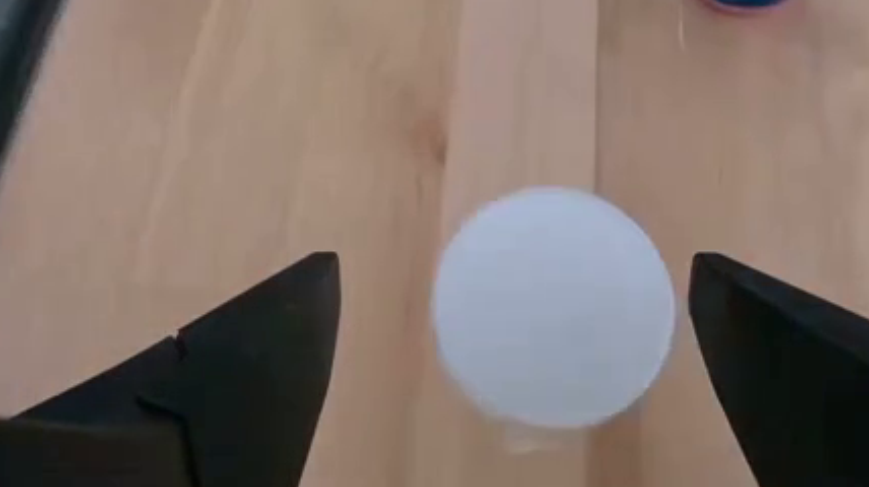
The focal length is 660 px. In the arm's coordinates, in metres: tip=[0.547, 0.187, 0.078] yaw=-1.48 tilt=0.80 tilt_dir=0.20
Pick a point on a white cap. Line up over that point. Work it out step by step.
White cap: at (555, 309)
Spot straight below the gripper: (524, 298)
Offset right in the image ≈ 0.005 m
Offset up in the image ≈ -0.002 m
Image right, in the arm's axes = (cos(yaw), sin(yaw)) = (cos(-1.48), sin(-1.48)) = (0.091, -0.996)
Image up, in the arm's axes = (-sin(yaw), cos(yaw)) = (0.996, 0.091)
Move = offset right × image right + offset up × image up = 0.005 × (0.091, -0.996) + (-0.002) × (0.996, 0.091) = (-0.002, -0.005) m
New position = tip + move = (0.547, 0.187) + (-0.002, -0.005) = (0.545, 0.182) m
Length of the move = √((-0.002)² + (-0.005)²) = 0.005 m
Already lined up (within 0.02 m)? 0.005 < 0.02, so yes
